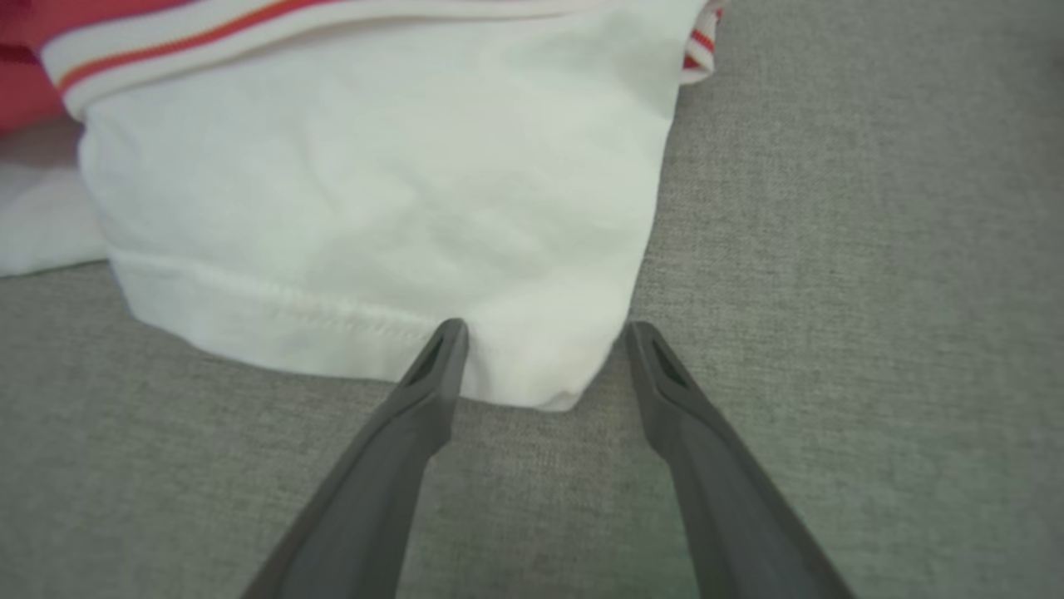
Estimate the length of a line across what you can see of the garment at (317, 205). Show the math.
Actual span ~ 12.4 cm
Endpoints: (95, 205), (653, 205)
Apparent span = 653 - 95 = 558 px
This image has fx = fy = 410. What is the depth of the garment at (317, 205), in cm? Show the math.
Depth = focal length * actual span / apparent span = 410 * 12.4 / 558 = 9.1 cm
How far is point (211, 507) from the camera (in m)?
0.092
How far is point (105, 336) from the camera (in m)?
0.106
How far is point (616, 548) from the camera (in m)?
0.086
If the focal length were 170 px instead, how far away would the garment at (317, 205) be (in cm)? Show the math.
Depth = focal length * actual span / apparent span = 170 * 12.4 / 558 = 3.8 cm
